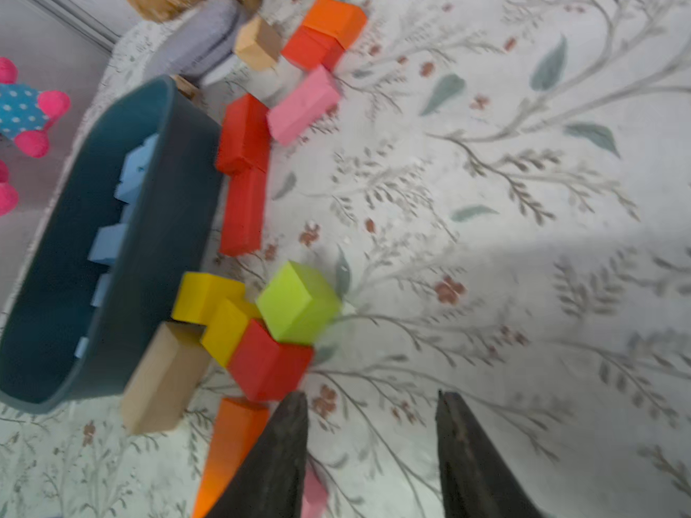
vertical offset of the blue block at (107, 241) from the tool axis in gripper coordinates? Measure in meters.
It's 0.078 meters down.
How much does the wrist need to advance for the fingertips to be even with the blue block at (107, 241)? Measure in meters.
About 0.211 meters.
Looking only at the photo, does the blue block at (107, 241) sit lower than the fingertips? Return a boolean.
False.
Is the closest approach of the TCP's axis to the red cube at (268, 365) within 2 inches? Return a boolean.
False
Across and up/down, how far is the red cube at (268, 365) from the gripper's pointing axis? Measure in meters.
Shift 0.055 meters left and 0.060 meters down.
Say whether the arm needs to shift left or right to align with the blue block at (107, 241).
It's left for the blue block at (107, 241).
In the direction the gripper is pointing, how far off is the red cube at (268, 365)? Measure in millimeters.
68 millimeters ahead.
